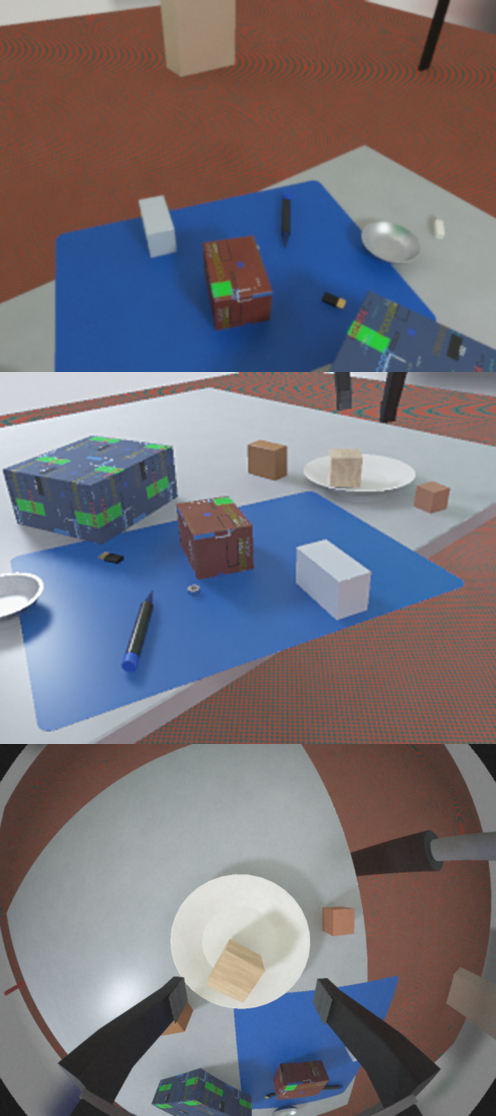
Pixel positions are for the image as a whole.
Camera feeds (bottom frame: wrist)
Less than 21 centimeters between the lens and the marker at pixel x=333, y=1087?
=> No.
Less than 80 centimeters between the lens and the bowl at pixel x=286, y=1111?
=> Yes.
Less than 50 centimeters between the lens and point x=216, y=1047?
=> Yes.
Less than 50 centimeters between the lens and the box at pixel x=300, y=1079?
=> Yes.
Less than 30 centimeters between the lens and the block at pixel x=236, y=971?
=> Yes.
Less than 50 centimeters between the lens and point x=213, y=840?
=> Yes.
